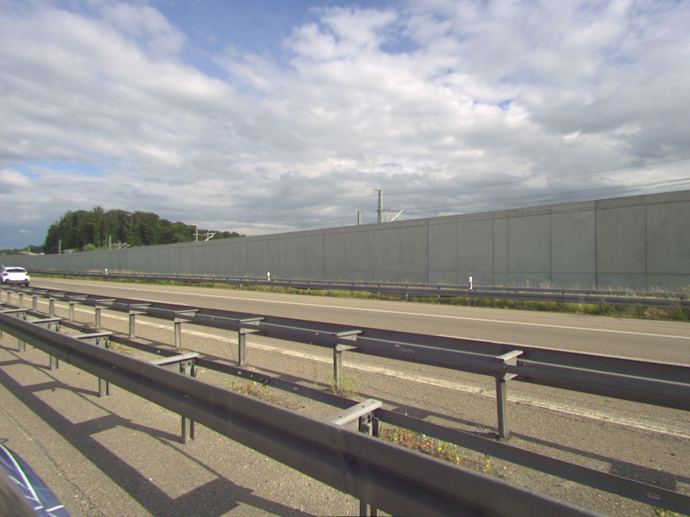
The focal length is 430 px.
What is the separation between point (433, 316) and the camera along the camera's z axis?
14.4 meters

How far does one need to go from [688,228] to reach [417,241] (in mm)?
14570

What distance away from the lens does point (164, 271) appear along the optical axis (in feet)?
170

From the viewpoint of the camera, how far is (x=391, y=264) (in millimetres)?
30297

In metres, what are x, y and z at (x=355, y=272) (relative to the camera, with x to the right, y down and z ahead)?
(0.85, 1.05, 32.63)

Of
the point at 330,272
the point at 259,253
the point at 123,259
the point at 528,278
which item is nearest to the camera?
the point at 528,278

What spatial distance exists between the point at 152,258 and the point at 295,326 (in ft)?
155

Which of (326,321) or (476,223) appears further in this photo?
(476,223)

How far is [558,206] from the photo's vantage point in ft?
74.3

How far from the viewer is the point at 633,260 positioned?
20.2 m

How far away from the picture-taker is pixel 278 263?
127 ft

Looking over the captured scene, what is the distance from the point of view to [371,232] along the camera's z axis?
104 feet

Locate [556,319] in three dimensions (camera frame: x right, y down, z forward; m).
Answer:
(6.93, 1.94, 13.82)

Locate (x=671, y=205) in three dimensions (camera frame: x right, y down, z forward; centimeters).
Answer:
(1507, -236, 1927)

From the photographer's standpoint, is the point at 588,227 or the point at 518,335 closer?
the point at 518,335

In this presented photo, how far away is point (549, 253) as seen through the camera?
75.3ft

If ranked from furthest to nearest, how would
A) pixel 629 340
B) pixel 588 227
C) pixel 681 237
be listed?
pixel 588 227 > pixel 681 237 > pixel 629 340

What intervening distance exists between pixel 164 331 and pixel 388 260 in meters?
21.5

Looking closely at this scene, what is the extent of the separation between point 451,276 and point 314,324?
1677 cm

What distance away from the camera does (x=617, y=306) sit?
16038 mm

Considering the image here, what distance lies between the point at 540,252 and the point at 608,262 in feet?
11.0

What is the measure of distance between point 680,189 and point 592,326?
1205 centimetres
